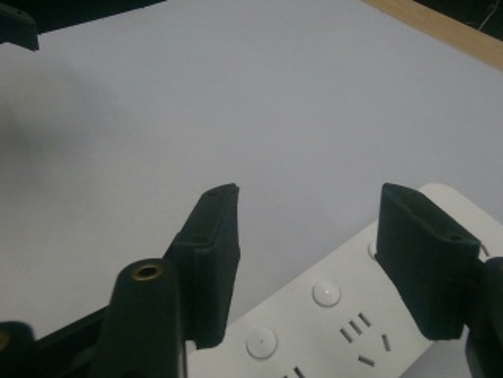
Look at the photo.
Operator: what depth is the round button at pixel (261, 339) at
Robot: About 16.6 centimeters.
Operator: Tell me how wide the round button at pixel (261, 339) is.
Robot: About 1.4 centimeters.
